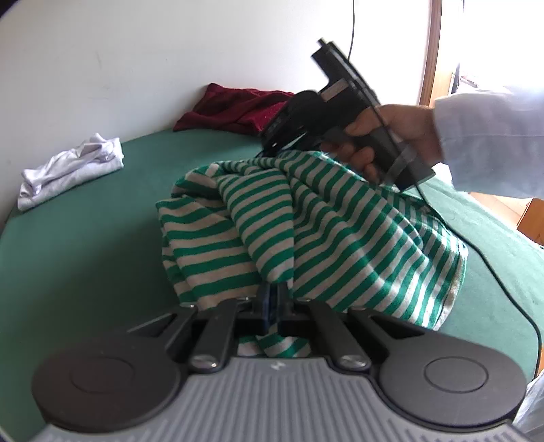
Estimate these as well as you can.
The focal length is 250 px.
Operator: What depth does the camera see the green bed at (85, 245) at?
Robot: 22.8cm.
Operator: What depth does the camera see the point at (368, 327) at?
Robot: 7.7cm.
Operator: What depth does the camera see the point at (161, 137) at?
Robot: 51.8cm.
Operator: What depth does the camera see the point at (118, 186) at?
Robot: 33.4cm.
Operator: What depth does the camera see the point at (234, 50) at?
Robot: 54.7cm.
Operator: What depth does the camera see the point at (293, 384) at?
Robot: 5.2cm.
